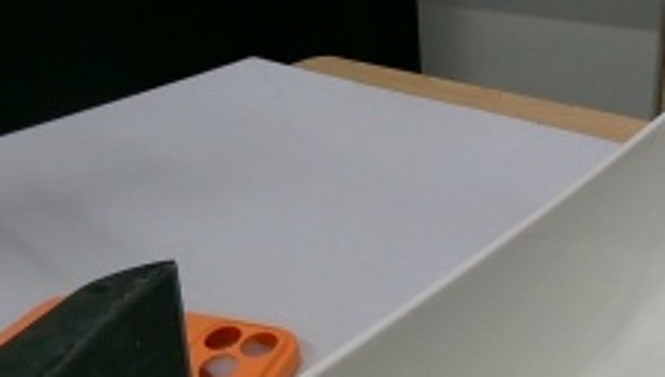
How far does the camera sit from pixel (538, 372) (inches)? Return JSON. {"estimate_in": 8.6}
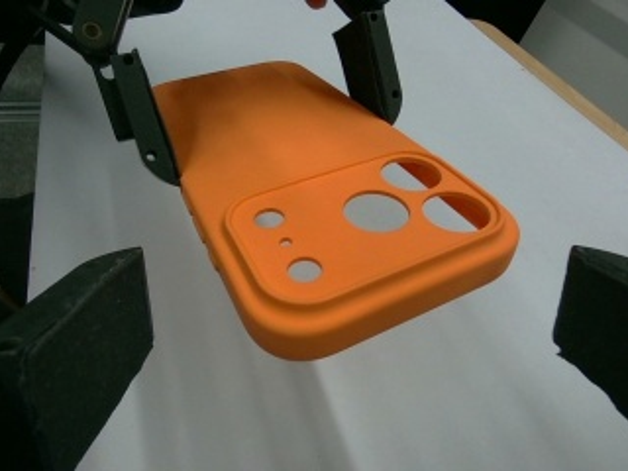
How far does the camera sit from pixel (234, 263) (inches)? Return JSON. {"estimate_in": 3.9}
